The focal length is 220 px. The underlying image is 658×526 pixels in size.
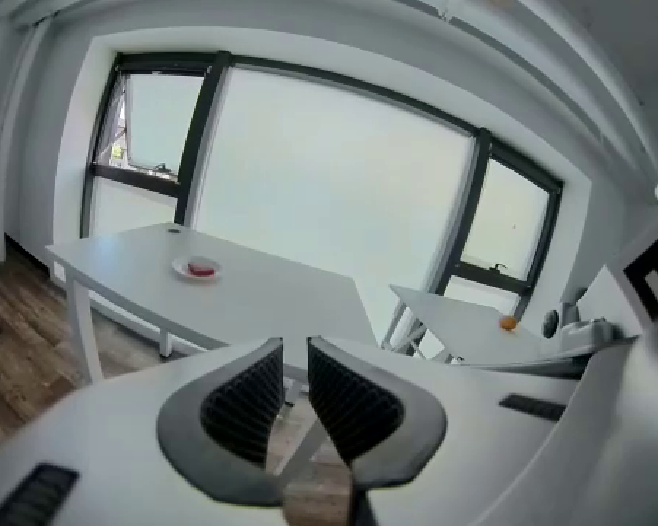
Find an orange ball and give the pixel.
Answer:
[509, 324]

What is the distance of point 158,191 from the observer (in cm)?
104.9

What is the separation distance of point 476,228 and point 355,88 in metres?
1.15

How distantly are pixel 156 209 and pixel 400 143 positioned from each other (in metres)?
1.58

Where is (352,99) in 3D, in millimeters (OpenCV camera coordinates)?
(162, -920, 1056)

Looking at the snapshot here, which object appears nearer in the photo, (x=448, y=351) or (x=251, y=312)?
(x=251, y=312)

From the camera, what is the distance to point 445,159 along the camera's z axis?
1.20 m

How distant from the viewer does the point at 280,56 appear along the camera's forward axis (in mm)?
851

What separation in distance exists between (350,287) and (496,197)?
4.097ft

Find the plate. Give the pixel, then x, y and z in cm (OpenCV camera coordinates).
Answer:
[200, 271], at (-34.1, 3.2, 53.2)

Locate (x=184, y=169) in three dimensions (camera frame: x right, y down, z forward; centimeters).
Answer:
(-81.4, -51.8, 100.7)

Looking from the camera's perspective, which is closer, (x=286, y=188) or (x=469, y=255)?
(x=286, y=188)

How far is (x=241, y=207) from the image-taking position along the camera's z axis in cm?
118.2

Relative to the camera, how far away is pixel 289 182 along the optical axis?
116.5cm

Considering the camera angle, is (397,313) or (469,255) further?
(469,255)

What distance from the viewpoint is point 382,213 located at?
4.145 feet

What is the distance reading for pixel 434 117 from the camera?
109.4cm

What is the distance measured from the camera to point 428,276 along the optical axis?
55.63 inches

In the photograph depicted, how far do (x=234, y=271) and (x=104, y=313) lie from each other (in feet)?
4.01
